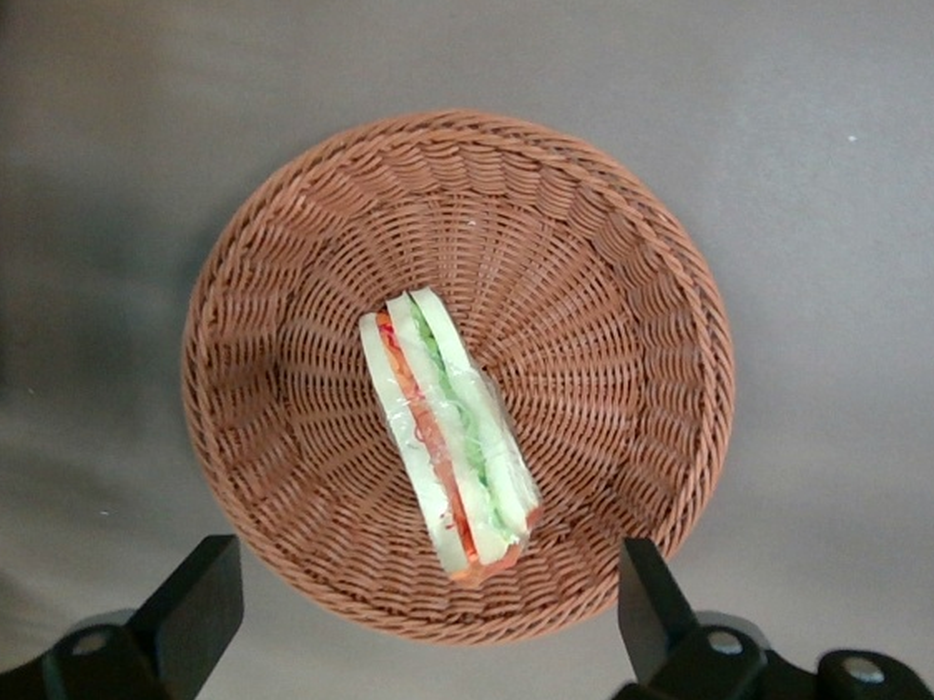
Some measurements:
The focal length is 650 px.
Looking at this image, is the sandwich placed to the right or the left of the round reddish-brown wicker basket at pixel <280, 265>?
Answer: right
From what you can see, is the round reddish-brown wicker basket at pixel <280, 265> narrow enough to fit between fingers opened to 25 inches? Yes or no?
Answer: yes
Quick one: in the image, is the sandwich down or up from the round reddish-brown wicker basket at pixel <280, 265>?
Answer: down
